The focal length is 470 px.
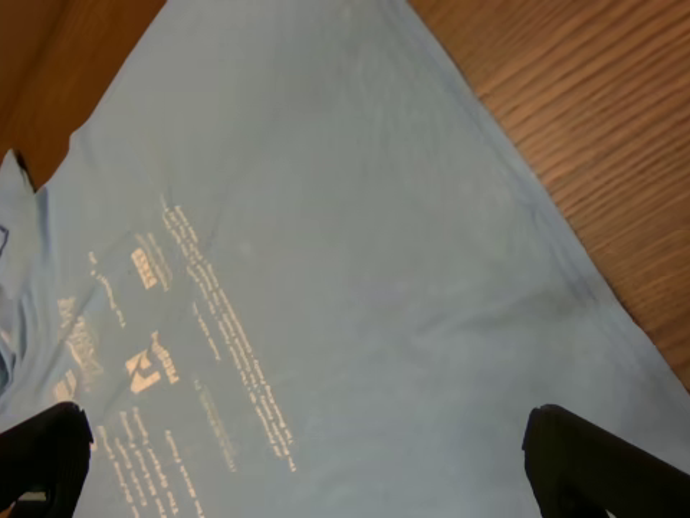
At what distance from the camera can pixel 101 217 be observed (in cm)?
46.3

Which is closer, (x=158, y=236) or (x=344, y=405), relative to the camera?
(x=344, y=405)

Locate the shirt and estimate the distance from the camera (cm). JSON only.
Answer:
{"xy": [325, 259], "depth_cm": 34.7}

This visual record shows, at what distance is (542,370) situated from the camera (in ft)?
0.93

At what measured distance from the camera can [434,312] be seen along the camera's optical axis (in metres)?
0.31

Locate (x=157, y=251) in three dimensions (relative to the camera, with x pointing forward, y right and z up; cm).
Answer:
(42.7, -17.8, 0.7)

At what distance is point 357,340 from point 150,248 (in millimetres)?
226

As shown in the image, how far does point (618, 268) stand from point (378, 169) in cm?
15.4

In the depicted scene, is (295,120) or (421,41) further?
(295,120)

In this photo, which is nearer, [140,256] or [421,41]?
[421,41]

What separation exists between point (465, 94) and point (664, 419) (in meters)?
0.21

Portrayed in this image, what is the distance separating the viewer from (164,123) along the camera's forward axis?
416mm

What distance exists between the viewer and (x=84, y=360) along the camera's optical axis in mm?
487

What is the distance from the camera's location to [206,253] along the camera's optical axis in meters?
0.40

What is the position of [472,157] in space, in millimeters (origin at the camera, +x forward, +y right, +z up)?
(296, 78, 63)

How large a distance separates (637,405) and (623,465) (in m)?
0.23

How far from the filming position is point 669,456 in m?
0.26

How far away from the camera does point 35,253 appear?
1.712 ft
